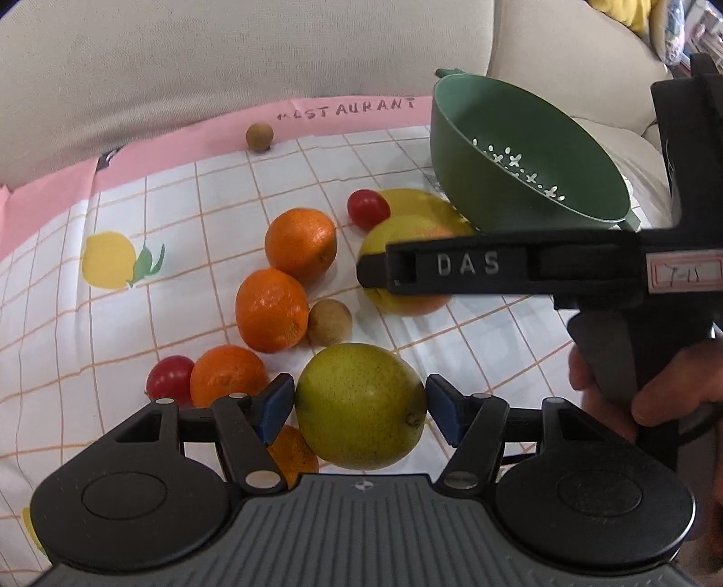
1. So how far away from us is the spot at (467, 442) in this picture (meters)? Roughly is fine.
0.08 meters
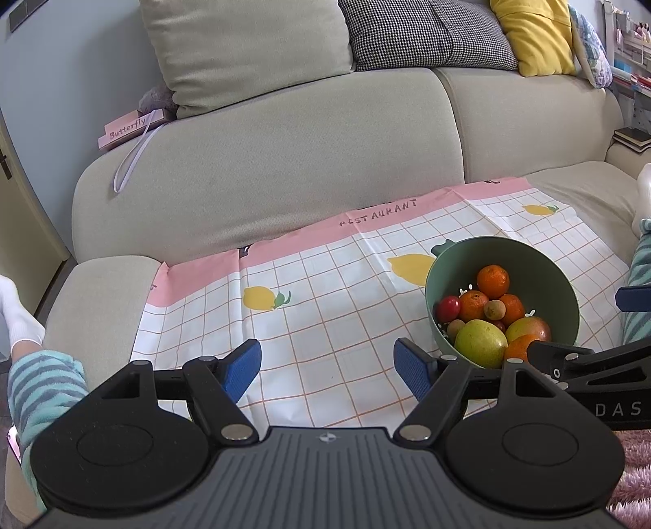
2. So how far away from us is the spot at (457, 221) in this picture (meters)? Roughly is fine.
0.52 meters
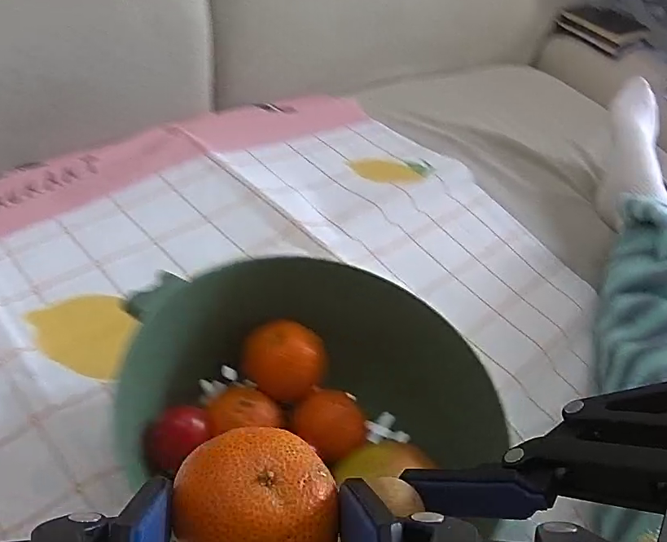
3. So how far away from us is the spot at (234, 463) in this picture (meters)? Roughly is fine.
0.14 meters
